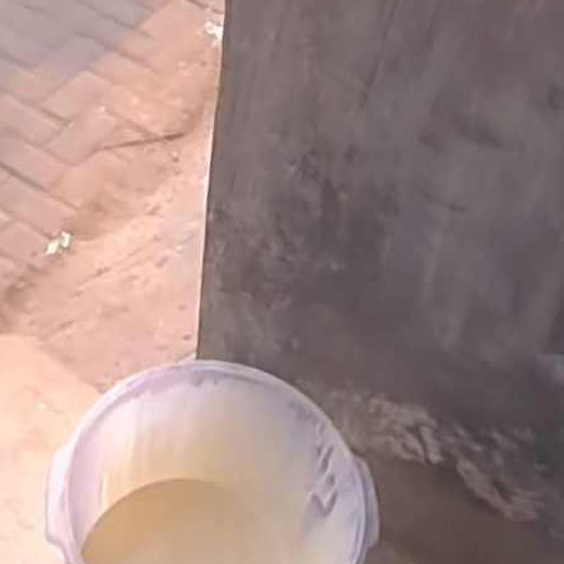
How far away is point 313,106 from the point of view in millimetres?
630

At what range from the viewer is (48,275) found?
2.054 metres

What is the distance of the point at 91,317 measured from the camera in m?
2.008

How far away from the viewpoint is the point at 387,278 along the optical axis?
28.20 inches

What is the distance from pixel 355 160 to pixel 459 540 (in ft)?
1.529

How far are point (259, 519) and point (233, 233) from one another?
0.245 metres

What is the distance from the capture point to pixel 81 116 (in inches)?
94.18

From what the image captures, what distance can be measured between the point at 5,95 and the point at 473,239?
2.021 m

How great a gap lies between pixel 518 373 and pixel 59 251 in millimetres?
1554

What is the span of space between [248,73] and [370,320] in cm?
24.1

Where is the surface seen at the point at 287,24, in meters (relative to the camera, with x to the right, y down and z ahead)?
(0.003, -0.169, 0.592)

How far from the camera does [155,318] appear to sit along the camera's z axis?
2055 millimetres

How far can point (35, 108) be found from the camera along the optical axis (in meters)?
2.393

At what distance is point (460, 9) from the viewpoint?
1.703 feet

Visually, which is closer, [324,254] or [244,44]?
[244,44]

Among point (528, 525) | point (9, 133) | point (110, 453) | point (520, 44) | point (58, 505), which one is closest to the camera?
point (520, 44)

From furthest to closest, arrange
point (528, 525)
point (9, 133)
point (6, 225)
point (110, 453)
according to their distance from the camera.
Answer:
point (9, 133), point (6, 225), point (528, 525), point (110, 453)

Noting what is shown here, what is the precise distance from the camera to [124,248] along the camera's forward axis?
7.208 feet

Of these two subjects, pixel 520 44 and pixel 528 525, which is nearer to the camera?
pixel 520 44

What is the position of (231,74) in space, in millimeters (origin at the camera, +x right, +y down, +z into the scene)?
(-36, -149, 649)

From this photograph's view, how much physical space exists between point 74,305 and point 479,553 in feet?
4.225

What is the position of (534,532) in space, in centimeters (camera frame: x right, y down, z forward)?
(23.0, 22.9, 85.5)

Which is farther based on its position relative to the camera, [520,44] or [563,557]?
[563,557]
